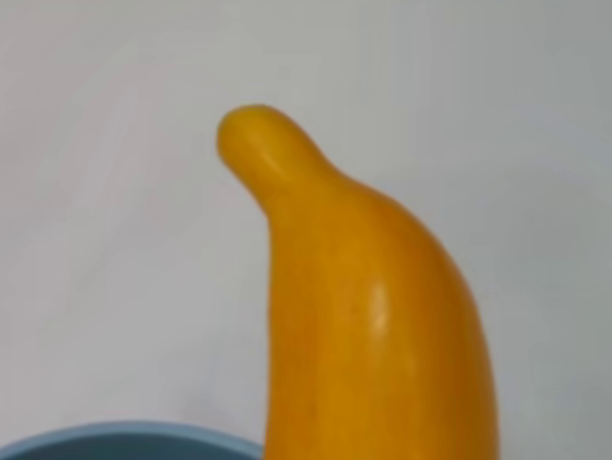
Of the spot at pixel (x=7, y=85) and the spot at pixel (x=379, y=171), the one in front from the camera's view is the spot at pixel (x=379, y=171).
The spot at pixel (x=135, y=21) sits 20.9in from the camera.
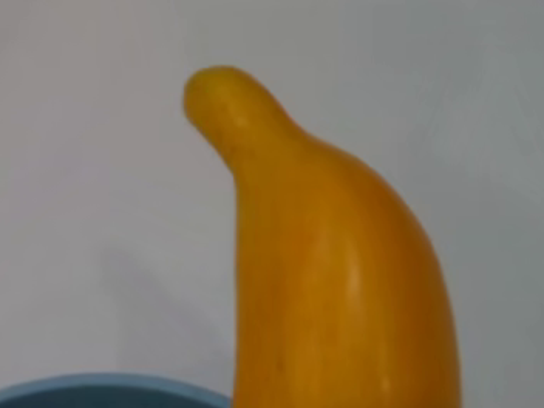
Of the spot at pixel (x=155, y=20) and the spot at pixel (x=456, y=285), the one in front from the camera's view is the spot at pixel (x=456, y=285).
The spot at pixel (x=458, y=175) sits 12.4in from the camera.
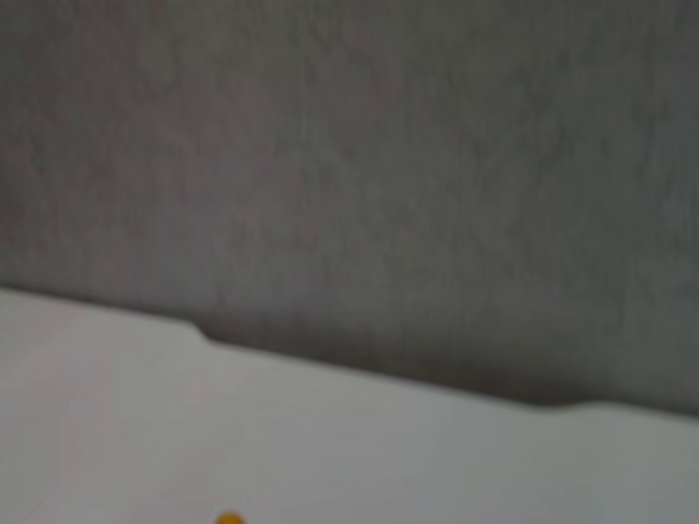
Of the spot at pixel (x=565, y=205) and the spot at pixel (x=151, y=103), the one in front from the camera's view is the spot at pixel (x=565, y=205).
The spot at pixel (x=246, y=209) sits 23.6in from the camera.
